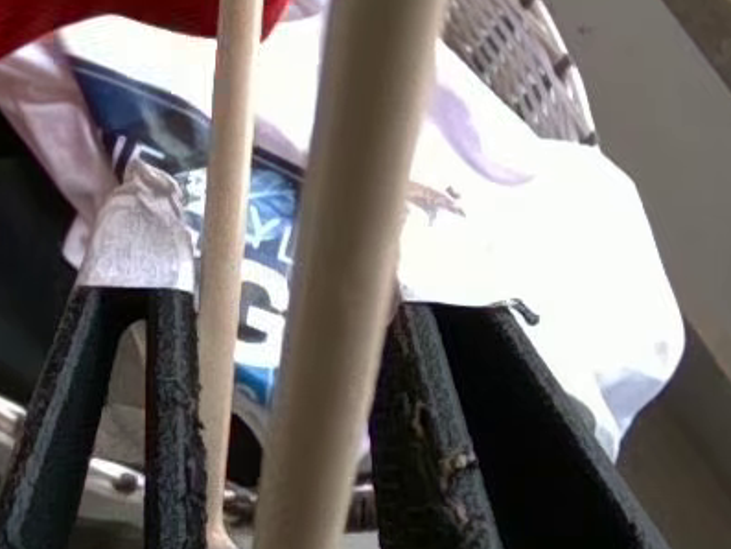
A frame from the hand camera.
farther from camera (point (621, 256) vs point (691, 87)) - point (691, 87)
point (555, 205) range from camera - 0.535 m
point (684, 24) ↔ point (555, 205) distance - 0.316 m
lens-to-point (606, 151) distance - 0.909 m
sensor-to-point (621, 268) distance - 0.534 m
point (682, 452) depth value - 0.977 m
